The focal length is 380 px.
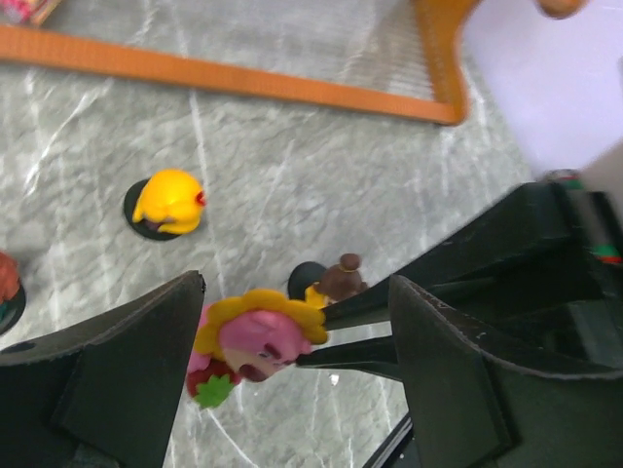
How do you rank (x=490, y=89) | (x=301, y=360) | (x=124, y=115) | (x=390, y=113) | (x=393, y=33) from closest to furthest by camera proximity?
(x=301, y=360) < (x=124, y=115) < (x=390, y=113) < (x=393, y=33) < (x=490, y=89)

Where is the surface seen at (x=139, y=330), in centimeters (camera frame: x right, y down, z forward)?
(-4.2, 2.3, 9.4)

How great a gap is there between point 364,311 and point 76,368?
114 millimetres

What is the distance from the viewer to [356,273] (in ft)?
0.92

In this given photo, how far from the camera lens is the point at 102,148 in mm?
261

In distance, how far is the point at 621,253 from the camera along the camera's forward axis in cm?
11.4

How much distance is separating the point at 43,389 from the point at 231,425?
0.23 m

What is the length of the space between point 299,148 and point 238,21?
4.94 inches

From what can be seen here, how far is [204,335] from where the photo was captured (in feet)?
0.51

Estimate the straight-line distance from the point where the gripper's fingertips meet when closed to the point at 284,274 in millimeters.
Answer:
163

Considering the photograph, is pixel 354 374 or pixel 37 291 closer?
pixel 37 291

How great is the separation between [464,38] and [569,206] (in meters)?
0.55

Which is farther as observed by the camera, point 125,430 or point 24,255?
point 24,255

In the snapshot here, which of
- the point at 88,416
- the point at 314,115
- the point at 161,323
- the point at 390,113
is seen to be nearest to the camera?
the point at 88,416

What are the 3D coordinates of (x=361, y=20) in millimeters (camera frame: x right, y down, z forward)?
(57, -240, 421)

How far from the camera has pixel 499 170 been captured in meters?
0.50

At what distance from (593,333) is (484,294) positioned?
4.4cm

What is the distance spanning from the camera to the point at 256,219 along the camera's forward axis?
308 millimetres

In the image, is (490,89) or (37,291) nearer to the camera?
(37,291)

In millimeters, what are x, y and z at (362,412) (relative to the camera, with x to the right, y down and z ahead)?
(44, 149, 321)

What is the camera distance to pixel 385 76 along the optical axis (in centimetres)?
42.3

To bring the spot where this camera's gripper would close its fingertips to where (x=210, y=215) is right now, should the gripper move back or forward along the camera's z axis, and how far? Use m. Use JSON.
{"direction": "forward", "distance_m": 0.141}

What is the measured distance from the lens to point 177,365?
0.12 metres

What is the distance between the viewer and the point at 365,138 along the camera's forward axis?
15.26 inches

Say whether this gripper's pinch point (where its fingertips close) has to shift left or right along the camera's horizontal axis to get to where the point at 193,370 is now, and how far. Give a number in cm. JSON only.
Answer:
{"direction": "left", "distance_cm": 4.4}

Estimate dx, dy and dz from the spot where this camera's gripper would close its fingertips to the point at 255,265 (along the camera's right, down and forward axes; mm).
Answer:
(-37, 5, 151)

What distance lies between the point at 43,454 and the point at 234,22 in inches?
13.96
